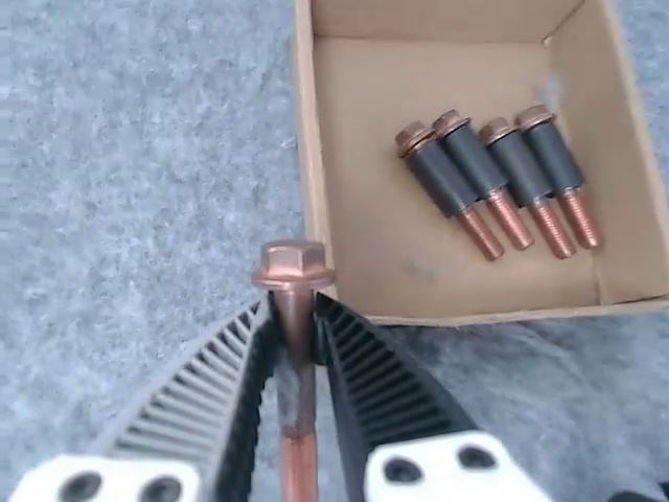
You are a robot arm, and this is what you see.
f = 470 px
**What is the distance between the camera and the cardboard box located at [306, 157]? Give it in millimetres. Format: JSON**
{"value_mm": 199}

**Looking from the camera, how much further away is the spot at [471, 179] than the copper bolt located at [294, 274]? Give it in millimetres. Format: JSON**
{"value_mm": 110}

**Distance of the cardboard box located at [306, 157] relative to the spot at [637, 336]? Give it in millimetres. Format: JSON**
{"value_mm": 182}

